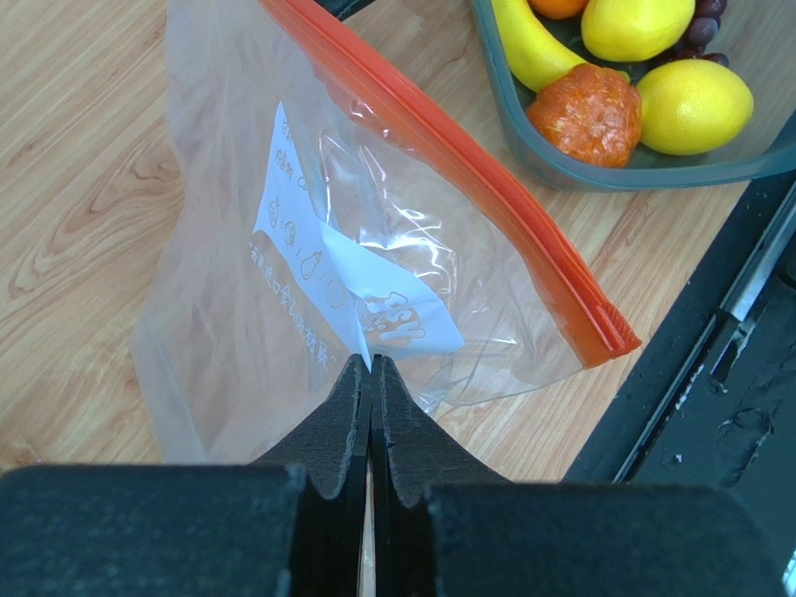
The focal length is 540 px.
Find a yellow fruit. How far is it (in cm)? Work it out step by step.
Pixel: (696, 98)
Edge pixels: (692, 59), (699, 153)
Apparent span = sqrt((699 - 692)**2 + (153 - 59)**2) = 94 px
Physical span ~ 6.6 cm
Depth = focal length * physical span / apparent span = 540 * 6.6 / 94 = 37.9 cm
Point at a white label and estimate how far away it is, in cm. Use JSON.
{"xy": [387, 316], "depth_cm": 12.6}
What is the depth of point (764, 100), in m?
0.422
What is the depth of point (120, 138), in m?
0.393
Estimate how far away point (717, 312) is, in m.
0.407
